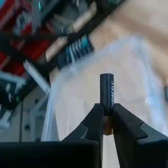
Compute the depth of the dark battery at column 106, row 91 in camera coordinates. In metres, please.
0.100 meters

